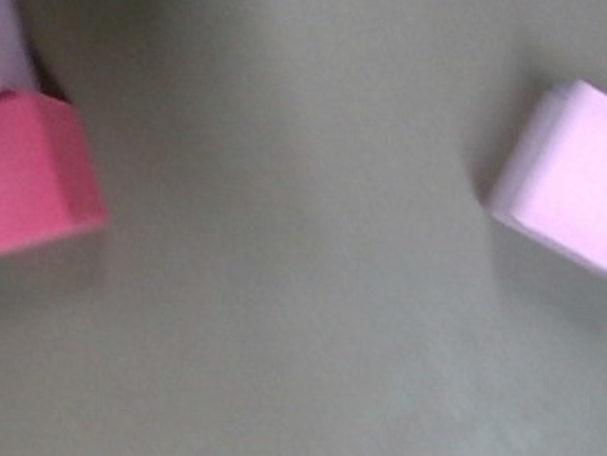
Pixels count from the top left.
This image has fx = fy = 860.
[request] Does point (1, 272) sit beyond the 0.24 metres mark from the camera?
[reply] Yes.
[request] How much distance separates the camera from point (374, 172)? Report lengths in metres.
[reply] About 0.419 metres.
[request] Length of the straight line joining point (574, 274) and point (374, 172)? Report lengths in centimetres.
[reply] About 11.0 centimetres.
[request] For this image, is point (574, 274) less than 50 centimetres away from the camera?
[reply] Yes.
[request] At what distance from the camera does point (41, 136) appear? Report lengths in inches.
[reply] About 14.3 inches.
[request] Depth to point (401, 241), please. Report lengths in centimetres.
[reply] About 42.1 centimetres.
